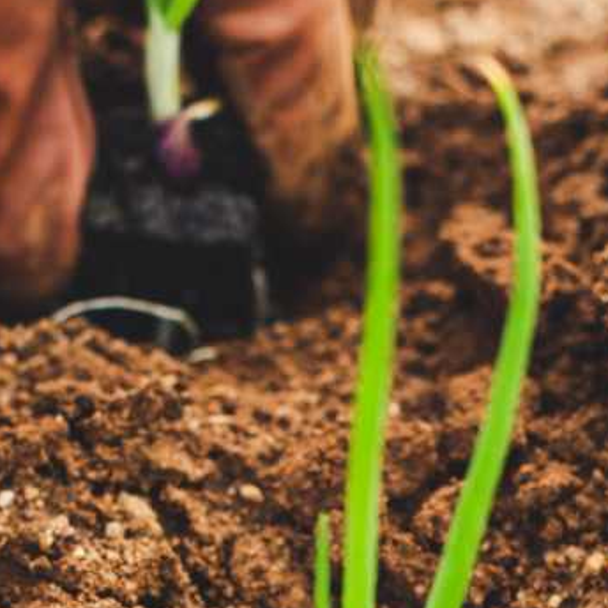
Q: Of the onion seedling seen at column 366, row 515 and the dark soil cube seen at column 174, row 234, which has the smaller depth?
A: The onion seedling
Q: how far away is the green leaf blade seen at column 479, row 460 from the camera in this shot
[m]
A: 0.238 m
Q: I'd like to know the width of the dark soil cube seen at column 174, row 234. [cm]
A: 4.1 cm
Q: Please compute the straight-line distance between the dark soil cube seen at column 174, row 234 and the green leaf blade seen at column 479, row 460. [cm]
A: 15.9 cm
